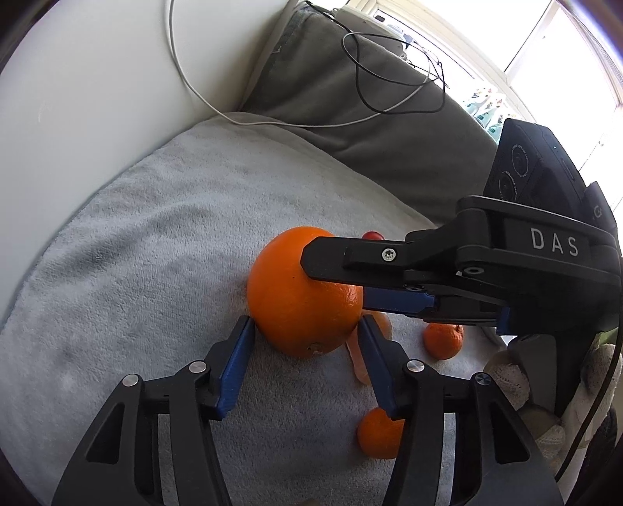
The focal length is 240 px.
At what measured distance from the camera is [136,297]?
0.106 m

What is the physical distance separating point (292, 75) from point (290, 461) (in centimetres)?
41.5

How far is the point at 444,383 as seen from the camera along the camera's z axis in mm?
65

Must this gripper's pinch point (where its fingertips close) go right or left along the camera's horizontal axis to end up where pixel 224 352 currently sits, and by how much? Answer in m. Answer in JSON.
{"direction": "left", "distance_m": 0.031}

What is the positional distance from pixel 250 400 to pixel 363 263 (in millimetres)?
89

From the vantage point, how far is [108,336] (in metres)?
0.086

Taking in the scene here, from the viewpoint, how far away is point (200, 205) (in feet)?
0.546

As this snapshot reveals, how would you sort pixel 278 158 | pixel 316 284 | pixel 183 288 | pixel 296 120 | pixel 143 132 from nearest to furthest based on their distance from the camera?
pixel 316 284 → pixel 183 288 → pixel 143 132 → pixel 278 158 → pixel 296 120

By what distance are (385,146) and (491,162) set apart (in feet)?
0.654

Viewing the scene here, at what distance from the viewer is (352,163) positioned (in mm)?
366

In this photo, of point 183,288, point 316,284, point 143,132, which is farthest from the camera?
point 143,132

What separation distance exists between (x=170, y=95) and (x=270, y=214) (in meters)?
0.155

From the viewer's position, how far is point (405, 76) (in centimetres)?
24.9

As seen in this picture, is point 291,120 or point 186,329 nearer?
point 186,329

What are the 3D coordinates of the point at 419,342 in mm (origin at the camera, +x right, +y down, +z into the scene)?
(100, 75, 189)

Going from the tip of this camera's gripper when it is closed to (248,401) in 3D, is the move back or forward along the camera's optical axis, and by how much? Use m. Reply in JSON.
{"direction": "back", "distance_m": 0.027}

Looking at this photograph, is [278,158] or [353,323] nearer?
[353,323]

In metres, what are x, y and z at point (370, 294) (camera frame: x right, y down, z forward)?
(0.039, 0.022, 0.141)

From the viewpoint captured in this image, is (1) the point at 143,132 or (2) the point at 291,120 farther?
(2) the point at 291,120

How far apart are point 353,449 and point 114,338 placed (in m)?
0.147

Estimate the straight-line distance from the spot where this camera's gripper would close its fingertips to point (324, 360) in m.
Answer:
0.032

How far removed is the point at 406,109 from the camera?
0.285 metres

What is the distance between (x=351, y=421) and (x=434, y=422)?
0.092 m

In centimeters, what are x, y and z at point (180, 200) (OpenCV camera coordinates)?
(-9.7, -4.5, 16.2)

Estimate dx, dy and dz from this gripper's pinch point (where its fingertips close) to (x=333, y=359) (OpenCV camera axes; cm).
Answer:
(1.7, 2.9, 1.1)

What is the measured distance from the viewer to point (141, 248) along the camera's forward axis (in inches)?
4.84

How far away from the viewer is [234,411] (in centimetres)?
9.7
